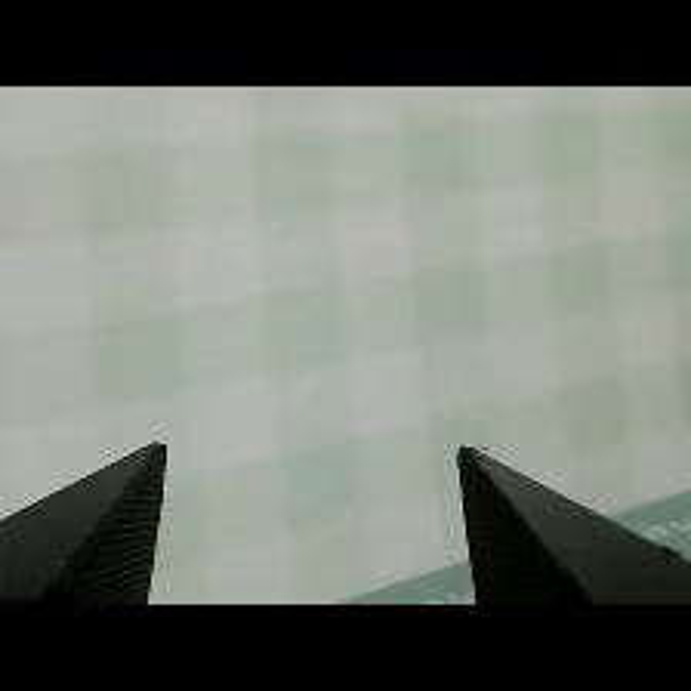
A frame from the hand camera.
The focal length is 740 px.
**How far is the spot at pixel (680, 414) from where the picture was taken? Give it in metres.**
Approx. 0.42 metres

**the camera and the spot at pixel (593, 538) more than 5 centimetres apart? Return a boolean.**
True

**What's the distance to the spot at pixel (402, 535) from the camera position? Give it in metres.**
Approx. 0.37 metres

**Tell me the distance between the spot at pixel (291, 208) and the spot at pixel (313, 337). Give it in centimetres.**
Approx. 6 centimetres

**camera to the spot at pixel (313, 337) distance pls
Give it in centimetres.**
Approx. 36 centimetres

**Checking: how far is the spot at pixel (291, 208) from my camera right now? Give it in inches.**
Approx. 14 inches

